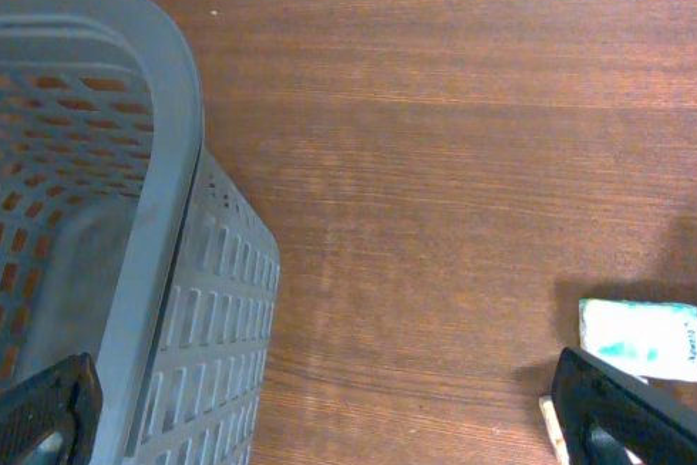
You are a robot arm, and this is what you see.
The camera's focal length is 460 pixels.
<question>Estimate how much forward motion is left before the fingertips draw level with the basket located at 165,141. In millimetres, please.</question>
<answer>82 millimetres</answer>
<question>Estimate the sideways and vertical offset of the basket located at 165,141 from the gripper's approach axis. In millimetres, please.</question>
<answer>56 millimetres to the left / 25 millimetres up</answer>
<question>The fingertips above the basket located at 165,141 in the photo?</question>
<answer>no</answer>
